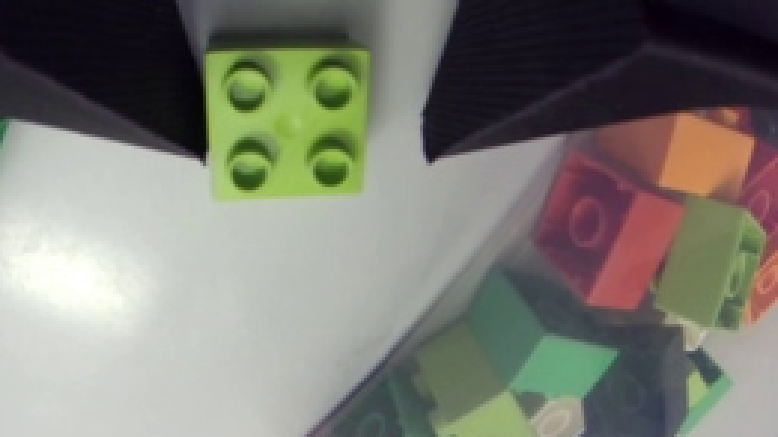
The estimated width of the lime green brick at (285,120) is 31 millimeters.
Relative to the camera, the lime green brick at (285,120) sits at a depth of 99 millimeters.
